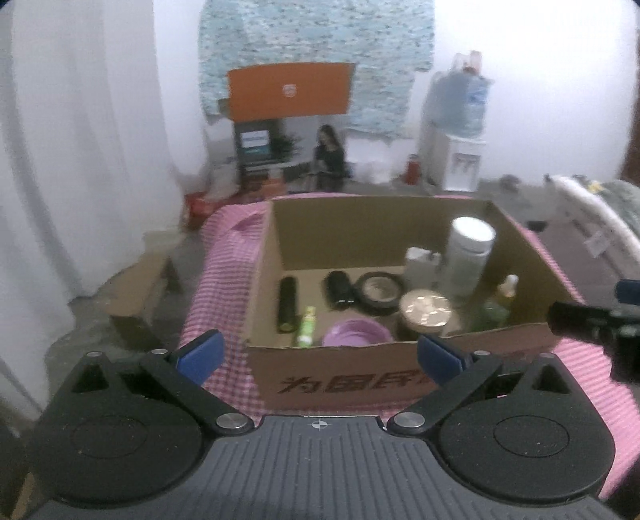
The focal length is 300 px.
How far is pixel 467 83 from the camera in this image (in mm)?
1240

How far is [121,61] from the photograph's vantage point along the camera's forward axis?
807 mm

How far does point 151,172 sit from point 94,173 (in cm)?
31.8

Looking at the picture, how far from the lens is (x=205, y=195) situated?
1.341 m

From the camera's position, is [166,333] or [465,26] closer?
[166,333]

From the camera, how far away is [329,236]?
1.241ft

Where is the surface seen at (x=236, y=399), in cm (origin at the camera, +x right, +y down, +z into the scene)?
(-8.1, 12.8, 26.1)

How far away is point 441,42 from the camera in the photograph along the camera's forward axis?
125.4cm

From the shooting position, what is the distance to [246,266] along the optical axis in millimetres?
405

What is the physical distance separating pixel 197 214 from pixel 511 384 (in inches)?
52.57

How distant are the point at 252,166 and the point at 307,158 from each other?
0.209 metres

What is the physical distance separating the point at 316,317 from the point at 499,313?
203 millimetres

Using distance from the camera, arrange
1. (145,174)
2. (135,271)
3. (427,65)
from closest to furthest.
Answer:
(135,271)
(145,174)
(427,65)

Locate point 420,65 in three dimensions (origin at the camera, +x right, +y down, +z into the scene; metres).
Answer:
(0.556, -1.123, 1.360)

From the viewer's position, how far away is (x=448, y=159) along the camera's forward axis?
1509mm

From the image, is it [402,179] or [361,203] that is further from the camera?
[402,179]

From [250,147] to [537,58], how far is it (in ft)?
6.128

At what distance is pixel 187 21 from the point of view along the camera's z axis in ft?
3.323

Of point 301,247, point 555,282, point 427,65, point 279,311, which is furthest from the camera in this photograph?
point 427,65

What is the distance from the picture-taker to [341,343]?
30.3 centimetres

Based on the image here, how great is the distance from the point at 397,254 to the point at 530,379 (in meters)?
0.340

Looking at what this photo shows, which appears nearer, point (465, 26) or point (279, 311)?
point (279, 311)

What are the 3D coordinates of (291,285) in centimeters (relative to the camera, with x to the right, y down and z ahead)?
(-3.6, 2.4, 36.3)
